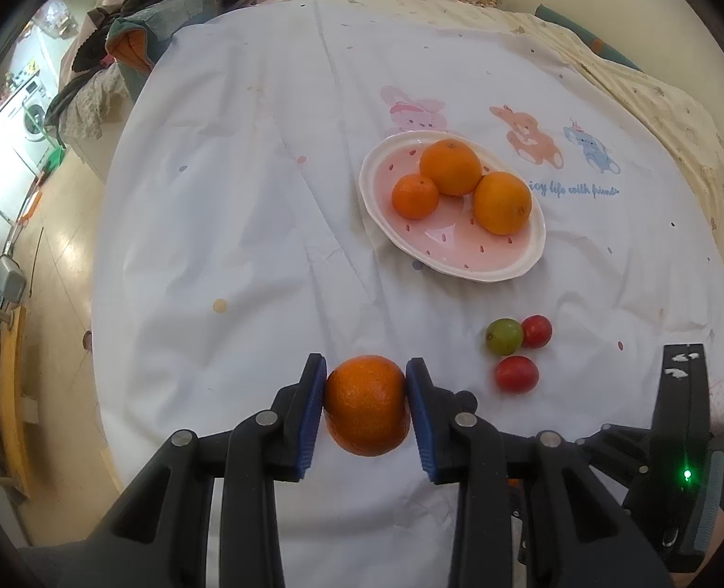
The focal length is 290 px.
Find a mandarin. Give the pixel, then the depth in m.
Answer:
(366, 406), 0.100 m

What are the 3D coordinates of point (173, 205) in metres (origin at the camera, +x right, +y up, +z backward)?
(-0.183, 0.085, -0.225)

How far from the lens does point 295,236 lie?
0.23 m

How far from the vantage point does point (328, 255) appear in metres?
0.23

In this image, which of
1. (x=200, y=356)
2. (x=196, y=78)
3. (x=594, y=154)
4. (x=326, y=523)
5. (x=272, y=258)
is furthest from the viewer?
(x=594, y=154)

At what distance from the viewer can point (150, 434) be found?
0.15m

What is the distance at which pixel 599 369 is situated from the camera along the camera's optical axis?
0.20 metres

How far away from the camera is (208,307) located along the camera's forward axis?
19.1 cm

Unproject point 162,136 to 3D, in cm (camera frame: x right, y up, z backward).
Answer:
(-23.9, 18.8, -24.4)

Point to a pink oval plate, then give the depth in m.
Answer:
(475, 260), 0.254 m

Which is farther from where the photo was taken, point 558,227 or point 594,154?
point 594,154

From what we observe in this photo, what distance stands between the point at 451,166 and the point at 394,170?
66 millimetres

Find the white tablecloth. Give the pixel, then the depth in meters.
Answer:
(250, 216), 0.229 meters

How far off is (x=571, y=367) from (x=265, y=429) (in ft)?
0.87

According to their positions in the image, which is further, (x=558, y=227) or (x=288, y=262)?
(x=558, y=227)

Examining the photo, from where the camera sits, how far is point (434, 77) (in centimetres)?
36.5

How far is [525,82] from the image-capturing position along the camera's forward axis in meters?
0.41

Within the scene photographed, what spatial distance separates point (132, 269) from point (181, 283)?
2.62 inches

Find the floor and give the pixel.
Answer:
(59,254)

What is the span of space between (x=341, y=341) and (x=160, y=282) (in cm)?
15.7

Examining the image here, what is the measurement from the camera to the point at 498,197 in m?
0.23
